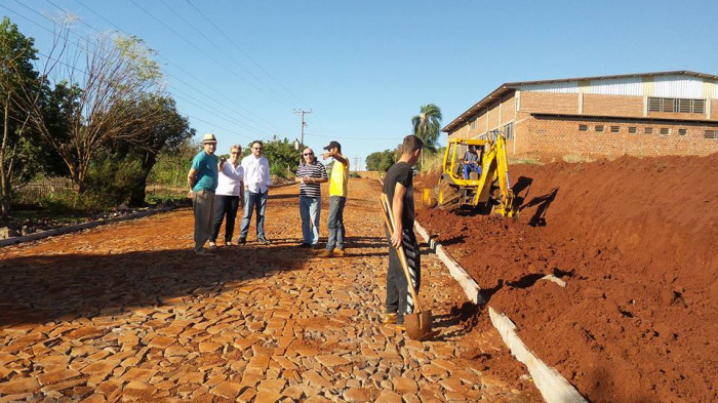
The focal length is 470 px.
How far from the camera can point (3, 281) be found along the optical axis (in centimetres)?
574

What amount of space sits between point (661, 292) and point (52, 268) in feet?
24.8

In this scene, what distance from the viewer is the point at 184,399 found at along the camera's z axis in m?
3.04

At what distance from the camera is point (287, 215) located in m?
14.3

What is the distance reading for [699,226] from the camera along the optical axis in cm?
595

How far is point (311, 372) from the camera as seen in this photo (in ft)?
11.5

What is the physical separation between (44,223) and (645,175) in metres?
13.0

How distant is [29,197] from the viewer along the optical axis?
1653 centimetres

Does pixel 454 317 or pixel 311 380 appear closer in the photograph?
pixel 311 380

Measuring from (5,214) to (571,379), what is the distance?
531 inches

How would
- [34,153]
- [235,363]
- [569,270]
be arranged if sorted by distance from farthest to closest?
[34,153] > [569,270] > [235,363]

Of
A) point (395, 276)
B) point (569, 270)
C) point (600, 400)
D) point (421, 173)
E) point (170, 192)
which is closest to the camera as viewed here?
point (600, 400)

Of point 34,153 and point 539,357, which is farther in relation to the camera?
point 34,153

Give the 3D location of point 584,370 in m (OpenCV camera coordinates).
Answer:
(1.60, 1.21, 3.35)

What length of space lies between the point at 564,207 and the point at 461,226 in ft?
7.56

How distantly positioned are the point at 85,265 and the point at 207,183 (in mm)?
2046

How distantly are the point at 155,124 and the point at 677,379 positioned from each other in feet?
63.7

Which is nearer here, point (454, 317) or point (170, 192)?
point (454, 317)

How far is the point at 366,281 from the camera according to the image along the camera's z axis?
6.30 m

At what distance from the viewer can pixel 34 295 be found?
16.9ft

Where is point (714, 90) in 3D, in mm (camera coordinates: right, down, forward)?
(22606, -7046, 29938)

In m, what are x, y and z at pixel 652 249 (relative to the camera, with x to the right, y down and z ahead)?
(4.03, 0.66, 6.46)

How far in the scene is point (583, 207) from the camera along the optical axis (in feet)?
31.7
